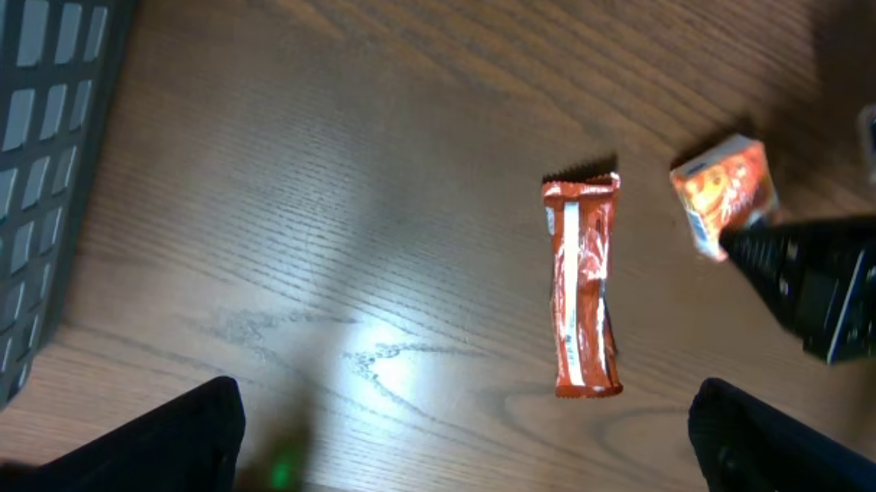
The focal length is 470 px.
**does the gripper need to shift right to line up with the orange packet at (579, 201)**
Yes

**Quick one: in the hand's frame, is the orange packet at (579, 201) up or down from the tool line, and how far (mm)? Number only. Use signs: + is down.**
44

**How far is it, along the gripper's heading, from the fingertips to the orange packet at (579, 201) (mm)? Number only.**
224

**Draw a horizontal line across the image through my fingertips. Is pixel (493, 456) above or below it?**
Below

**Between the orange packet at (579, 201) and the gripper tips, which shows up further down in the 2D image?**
The gripper tips

